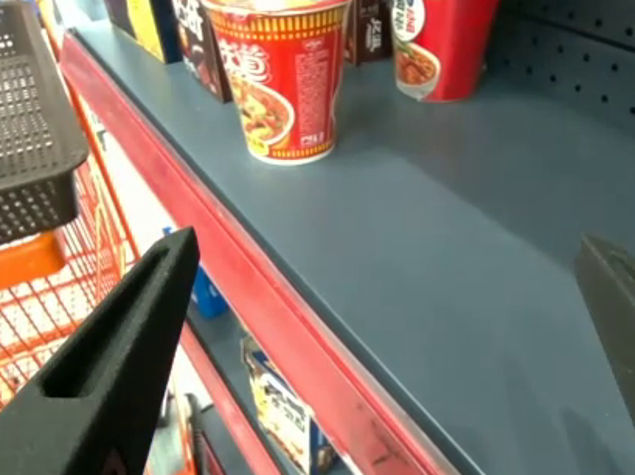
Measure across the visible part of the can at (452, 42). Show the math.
Real span ≈ 7.5 cm
Endpoints: (395, 42), (485, 42)
Span in pixels = 485 − 395 = 90 px
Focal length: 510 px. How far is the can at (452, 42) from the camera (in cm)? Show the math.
Distance = focal length × real span ÷ span in pixels = 510 × 7.5 ÷ 90 = 42.5 cm
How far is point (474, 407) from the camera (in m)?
0.239
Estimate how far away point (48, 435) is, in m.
0.071
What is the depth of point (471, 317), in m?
0.278
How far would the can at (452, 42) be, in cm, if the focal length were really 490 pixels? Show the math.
Distance = focal length × real span ÷ span in pixels = 490 × 7.5 ÷ 90 = 40.8 cm
